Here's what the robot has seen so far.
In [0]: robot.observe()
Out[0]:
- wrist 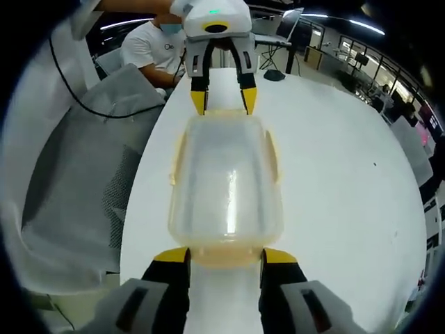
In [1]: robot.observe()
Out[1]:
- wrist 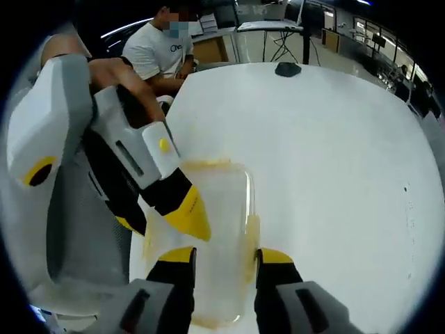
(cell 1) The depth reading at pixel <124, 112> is 62 millimetres.
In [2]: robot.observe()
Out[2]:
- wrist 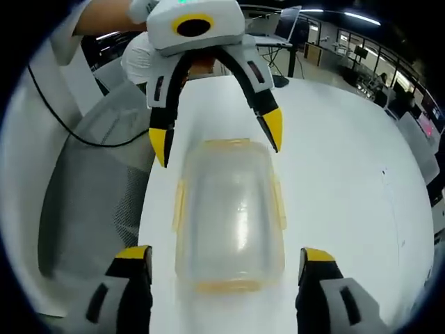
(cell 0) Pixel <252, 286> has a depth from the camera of 149 millimetres.
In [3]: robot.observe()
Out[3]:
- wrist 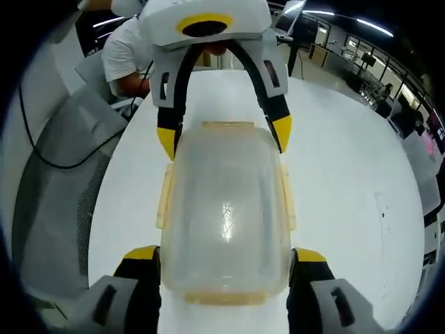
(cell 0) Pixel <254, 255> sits 107 millimetres from the camera.
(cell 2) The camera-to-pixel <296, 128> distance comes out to 300 millimetres.
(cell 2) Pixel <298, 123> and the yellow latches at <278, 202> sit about 215 millimetres from each other.
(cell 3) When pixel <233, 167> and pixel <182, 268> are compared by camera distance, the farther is pixel <233, 167>.
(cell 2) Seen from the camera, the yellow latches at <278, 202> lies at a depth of 218 millimetres.
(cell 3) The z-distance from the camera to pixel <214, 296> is 87 millimetres.
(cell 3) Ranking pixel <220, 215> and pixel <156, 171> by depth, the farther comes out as pixel <156, 171>.
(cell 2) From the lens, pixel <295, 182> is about 233 millimetres away.
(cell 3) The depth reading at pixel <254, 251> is 97 millimetres.
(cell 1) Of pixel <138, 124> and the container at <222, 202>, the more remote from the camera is the container at <222, 202>.
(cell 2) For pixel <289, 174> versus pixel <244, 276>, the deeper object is pixel <289, 174>.
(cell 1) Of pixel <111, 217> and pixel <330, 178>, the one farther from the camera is pixel <111, 217>.
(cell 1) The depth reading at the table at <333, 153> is 205 millimetres.
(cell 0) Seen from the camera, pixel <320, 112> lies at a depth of 335 millimetres.
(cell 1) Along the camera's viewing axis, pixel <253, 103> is 295 millimetres out.
